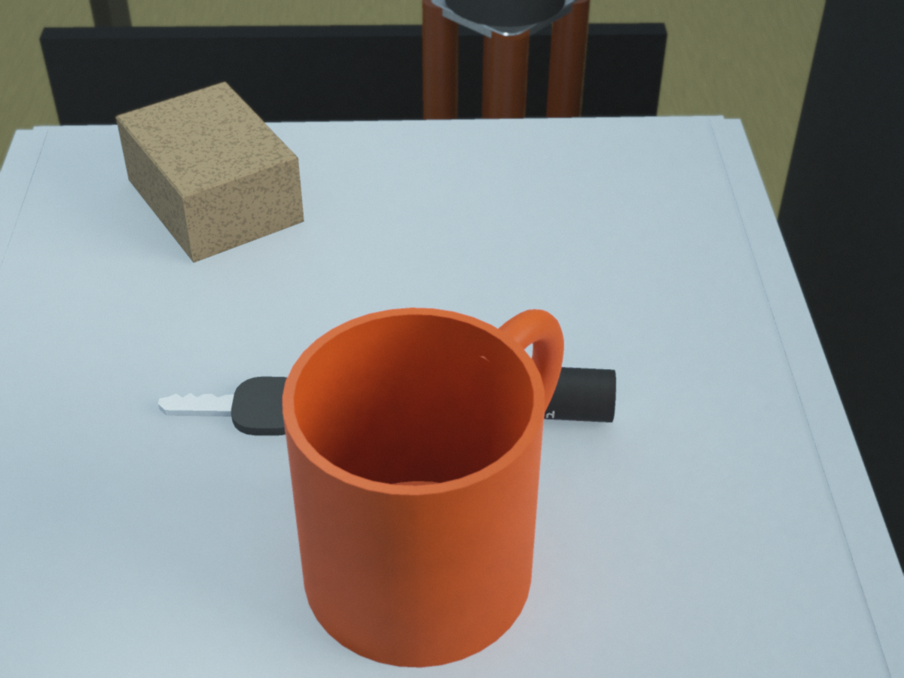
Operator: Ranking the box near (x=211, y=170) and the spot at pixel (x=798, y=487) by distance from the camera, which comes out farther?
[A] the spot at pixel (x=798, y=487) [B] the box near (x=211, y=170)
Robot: [B]
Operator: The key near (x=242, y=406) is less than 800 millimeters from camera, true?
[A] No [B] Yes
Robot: [B]
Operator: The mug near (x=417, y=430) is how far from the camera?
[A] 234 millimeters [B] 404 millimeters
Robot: [B]
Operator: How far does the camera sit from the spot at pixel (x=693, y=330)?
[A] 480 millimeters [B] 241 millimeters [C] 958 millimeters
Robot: [A]
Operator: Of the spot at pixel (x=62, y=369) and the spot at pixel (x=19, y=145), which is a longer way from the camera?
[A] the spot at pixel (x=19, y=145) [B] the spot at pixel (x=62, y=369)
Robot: [A]
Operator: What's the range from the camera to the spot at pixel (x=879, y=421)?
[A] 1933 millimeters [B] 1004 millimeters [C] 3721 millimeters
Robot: [B]
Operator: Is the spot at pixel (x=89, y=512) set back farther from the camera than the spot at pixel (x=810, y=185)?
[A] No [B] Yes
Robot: [A]
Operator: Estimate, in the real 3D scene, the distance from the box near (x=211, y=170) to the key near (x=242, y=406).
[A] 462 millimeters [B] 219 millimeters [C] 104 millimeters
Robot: [C]
